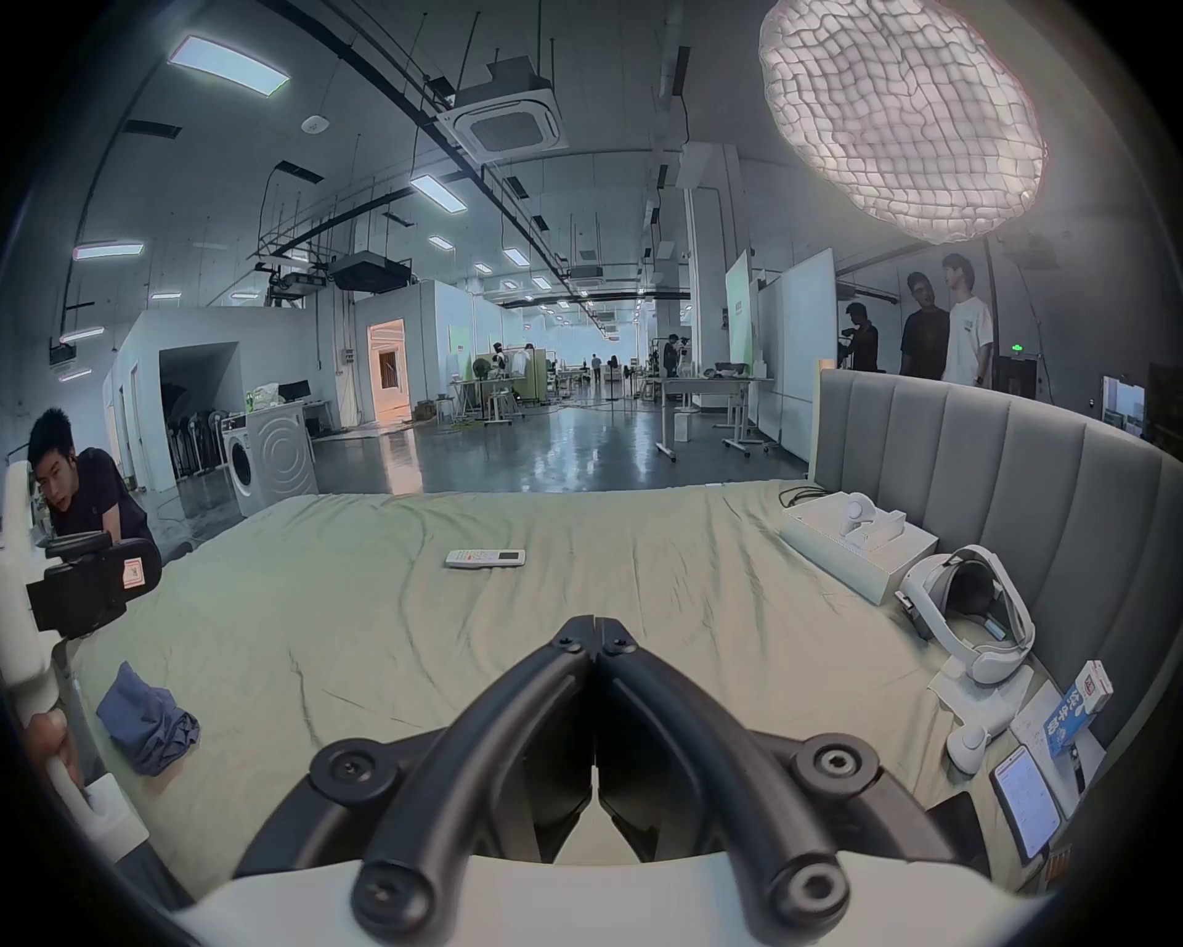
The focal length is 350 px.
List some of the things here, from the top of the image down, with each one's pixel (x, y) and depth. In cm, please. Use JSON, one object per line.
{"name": "ceiling air conditioner", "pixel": [367, 271], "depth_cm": 512.4}
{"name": "ceiling air conditioner", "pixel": [588, 277], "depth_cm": 665.3}
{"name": "white desk", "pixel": [565, 378], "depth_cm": 680.2}
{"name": "white desk", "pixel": [739, 386], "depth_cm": 313.0}
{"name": "white desk", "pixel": [482, 389], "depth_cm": 639.6}
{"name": "white desk", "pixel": [319, 409], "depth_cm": 591.2}
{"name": "white box", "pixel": [812, 528], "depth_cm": 57.6}
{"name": "white VR controller", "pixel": [865, 528], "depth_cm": 49.5}
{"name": "white remote control", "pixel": [478, 558], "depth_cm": 65.4}

